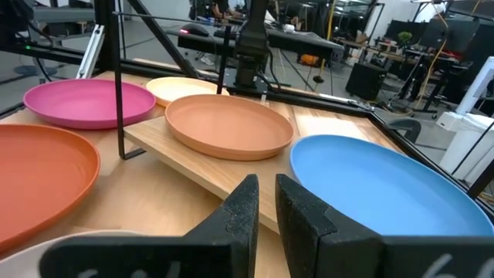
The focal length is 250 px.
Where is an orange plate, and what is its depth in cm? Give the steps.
Pixel: (225, 126)
Endpoints: (166, 118), (292, 137)
Apparent size = sqrt((292 - 166)^2 + (137 - 118)^2) = 127 px
True size ≈ 18.1 cm
Distance from the camera = focal length * true size / apparent size = 250 * 18.1 / 127 = 35.6 cm
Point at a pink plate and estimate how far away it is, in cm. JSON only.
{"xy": [74, 103], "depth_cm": 44.7}
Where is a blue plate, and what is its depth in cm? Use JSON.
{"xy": [388, 192], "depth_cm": 32.0}
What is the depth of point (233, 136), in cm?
36.5
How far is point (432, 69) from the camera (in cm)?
344.6
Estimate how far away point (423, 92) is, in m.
3.579
